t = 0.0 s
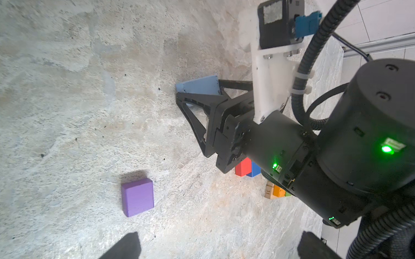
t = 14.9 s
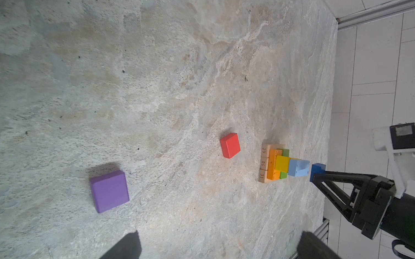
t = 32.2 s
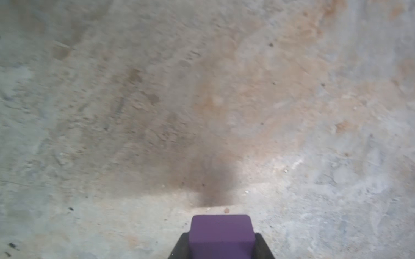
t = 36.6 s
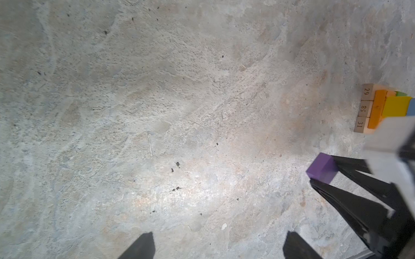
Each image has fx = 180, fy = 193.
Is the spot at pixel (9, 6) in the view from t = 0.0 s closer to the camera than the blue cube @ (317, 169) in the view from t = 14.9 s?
Yes.

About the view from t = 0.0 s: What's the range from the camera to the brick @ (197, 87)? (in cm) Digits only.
23.9

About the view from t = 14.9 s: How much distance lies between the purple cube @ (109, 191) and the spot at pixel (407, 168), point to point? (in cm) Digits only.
36.2

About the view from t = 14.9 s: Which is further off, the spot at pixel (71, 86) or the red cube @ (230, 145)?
red cube @ (230, 145)

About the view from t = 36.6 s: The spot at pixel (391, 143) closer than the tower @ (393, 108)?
Yes.

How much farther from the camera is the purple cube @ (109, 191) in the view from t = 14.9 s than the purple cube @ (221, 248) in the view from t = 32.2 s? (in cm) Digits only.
10.9

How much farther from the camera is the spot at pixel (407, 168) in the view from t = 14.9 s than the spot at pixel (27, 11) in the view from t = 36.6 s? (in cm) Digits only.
7.3

